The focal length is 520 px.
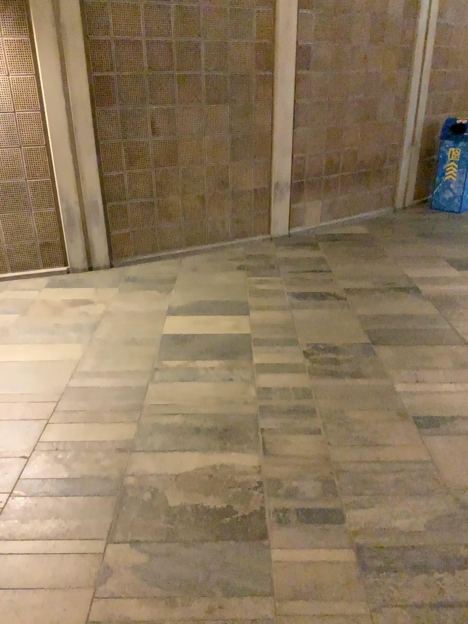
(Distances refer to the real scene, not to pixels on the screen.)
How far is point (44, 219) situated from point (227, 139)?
179 cm

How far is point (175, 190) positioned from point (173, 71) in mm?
993

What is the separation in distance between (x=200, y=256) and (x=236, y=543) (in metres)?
3.27

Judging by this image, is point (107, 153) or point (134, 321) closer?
point (134, 321)

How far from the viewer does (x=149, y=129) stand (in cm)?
439

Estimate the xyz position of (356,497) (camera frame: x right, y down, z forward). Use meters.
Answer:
(0.50, 0.78, 2.10)

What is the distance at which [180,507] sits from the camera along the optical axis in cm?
206

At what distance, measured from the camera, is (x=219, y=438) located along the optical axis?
246 centimetres

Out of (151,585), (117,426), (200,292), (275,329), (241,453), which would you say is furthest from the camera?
(200,292)

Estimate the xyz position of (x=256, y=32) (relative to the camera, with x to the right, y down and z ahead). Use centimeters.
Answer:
(20, -240, 453)

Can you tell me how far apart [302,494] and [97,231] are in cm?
311

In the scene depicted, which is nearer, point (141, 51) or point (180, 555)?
point (180, 555)

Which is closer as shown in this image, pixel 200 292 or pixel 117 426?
pixel 117 426

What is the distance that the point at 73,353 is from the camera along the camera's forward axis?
10.6 ft

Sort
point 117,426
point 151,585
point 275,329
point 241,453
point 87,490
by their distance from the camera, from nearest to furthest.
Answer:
point 151,585
point 87,490
point 241,453
point 117,426
point 275,329

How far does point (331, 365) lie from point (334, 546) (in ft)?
4.23

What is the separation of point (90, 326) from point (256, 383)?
133cm

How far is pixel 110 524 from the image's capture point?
199 cm

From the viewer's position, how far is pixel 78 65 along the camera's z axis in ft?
12.9

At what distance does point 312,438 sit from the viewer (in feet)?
8.02

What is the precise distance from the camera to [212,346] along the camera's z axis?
3303 mm

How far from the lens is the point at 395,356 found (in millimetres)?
3133

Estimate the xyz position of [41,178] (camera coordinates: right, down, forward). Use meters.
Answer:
(-1.54, -1.02, 4.16)
